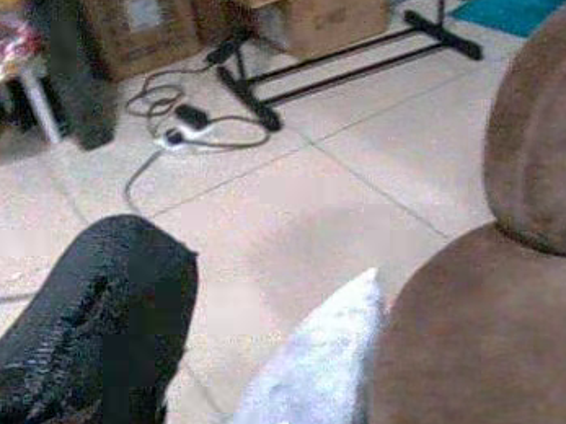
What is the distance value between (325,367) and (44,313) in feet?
2.055

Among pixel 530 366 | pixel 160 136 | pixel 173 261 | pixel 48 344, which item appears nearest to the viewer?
pixel 48 344

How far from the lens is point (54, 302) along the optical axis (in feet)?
0.247

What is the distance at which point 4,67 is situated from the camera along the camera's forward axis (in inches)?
60.93

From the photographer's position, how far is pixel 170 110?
6.025 ft

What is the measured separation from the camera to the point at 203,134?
1.668 metres

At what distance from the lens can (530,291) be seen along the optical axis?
0.664 meters

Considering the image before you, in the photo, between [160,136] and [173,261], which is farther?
[160,136]

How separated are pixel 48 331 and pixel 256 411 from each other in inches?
26.44

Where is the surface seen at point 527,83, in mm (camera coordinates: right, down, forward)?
(253, -132, 660)

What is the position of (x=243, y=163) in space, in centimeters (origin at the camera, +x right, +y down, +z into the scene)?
(-8.9, -11.3, 159.8)

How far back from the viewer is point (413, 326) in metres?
0.672

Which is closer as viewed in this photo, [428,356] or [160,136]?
[428,356]

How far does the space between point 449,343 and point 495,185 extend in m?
0.196

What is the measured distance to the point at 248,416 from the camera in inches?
28.68

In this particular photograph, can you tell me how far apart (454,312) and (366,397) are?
12.4 cm

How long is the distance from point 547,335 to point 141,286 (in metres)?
0.601

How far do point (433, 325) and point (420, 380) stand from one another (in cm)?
6.9

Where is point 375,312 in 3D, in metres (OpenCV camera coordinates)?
(0.106, 0.114, 0.745)

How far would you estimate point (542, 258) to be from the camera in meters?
0.712

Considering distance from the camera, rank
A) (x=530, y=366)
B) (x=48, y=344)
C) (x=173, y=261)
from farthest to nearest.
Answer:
(x=530, y=366), (x=173, y=261), (x=48, y=344)

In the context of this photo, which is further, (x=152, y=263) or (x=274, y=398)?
(x=274, y=398)

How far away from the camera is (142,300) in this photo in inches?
3.18
